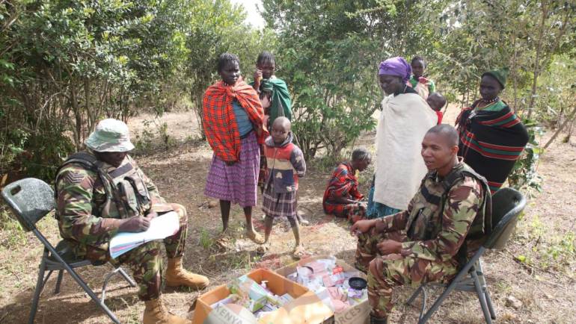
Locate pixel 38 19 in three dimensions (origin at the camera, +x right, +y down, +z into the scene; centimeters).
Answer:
(-281, -161, 411)

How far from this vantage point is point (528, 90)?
19.4 ft

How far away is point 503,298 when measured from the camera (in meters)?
3.07

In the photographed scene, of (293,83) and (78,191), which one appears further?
(293,83)

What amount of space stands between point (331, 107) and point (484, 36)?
2.44 metres

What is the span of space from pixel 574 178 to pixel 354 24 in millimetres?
4546

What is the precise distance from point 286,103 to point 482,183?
263 centimetres

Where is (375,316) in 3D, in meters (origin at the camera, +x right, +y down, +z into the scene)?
(0.58, 1.03, 2.41)

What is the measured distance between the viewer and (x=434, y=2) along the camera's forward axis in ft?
18.0

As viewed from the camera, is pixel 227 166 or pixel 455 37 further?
pixel 455 37

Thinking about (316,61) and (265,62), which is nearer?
(265,62)

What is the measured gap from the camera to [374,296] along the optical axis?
7.78 ft

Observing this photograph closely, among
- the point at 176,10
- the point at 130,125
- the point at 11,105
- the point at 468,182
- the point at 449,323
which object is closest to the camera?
the point at 468,182

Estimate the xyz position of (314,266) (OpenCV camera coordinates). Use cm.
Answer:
(22, 88, 306)

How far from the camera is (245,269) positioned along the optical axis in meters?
3.50

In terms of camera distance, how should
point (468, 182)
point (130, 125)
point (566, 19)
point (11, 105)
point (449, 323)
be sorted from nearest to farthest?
1. point (468, 182)
2. point (449, 323)
3. point (566, 19)
4. point (11, 105)
5. point (130, 125)

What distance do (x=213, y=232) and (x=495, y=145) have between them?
10.2 ft

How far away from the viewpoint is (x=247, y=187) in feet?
12.5

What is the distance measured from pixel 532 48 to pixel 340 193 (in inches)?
113

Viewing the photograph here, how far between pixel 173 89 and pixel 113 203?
6.60 m

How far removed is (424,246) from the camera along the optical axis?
2252mm

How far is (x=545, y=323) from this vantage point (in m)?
2.80

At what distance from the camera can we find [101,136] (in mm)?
2510
